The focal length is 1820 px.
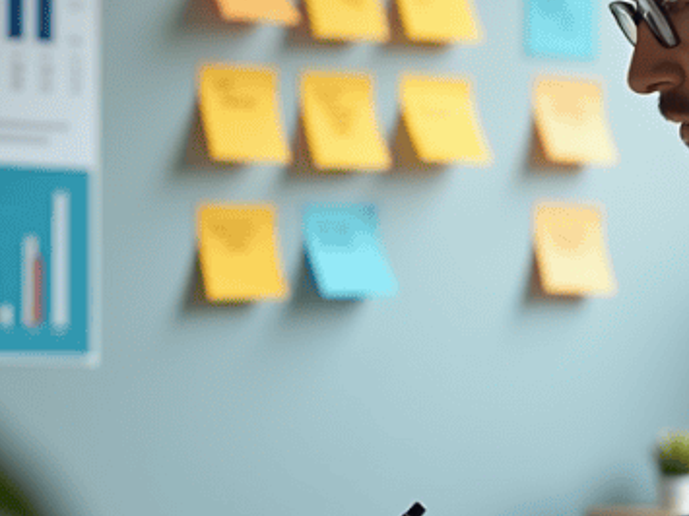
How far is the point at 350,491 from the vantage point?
2.63 m

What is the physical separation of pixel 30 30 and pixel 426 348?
73cm

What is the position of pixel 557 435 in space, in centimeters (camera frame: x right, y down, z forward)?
(32, 27, 276)

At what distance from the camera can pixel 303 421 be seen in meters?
2.61

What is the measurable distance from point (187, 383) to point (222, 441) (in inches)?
3.8

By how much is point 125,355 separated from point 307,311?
272mm

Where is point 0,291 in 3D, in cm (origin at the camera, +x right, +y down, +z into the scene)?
(-45, 4, 245)

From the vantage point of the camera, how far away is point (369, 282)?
8.61 ft

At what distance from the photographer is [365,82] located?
2.65 meters

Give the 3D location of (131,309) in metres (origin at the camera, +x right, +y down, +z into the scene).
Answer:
(-0.29, 0.07, 2.52)

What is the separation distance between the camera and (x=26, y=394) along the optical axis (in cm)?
246

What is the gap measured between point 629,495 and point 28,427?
93 cm

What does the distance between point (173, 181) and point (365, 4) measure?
387 mm

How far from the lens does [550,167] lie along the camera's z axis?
9.08 feet

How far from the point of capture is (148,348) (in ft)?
8.29

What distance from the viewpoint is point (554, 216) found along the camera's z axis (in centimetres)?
276

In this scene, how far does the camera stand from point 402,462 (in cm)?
266

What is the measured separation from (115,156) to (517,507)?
0.79m
